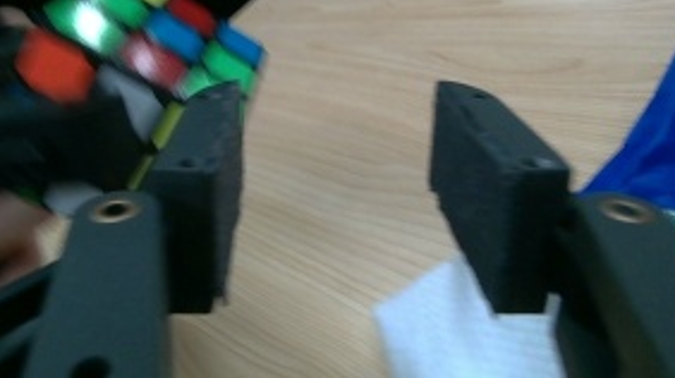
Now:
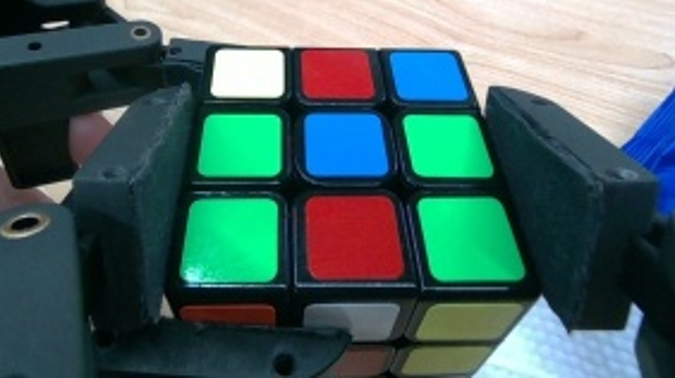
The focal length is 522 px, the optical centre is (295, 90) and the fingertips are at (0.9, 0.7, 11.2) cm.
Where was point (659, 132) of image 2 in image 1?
[643, 136]
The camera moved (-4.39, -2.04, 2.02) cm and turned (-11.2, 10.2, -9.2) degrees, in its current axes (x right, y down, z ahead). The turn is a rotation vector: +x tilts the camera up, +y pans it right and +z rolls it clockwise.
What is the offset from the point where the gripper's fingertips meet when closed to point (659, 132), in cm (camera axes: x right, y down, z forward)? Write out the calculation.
In image 1: (643, 136)
Lens distortion: small
Without the rotation = (643, 136) rotated by (11.2, -10.2, 9.2) degrees = (518, 77)
Shift in x = 518 − 659 = -141 px
Pixels from centre = 518 − 295 = 223 px
Depth = (focal length × move right − pixels from centre × move ahead) / shift = (522 × (-4.39) − 223 × 2.02) / (-141) = (-2291.58 − 450.46) / (-141) = -2742.04 / (-141) = 19.4 cm
Right of the camera ≈ 13.7 cm
Down from the camera ≈ 1.6 cm
From the fingertips = (right, down, depth) − fingertips = (13.7, 1.6, 19.4) − (0.9, 0.7, 11.2) = (12.8, 0.9, 8.2) cm
Between the fingers? no
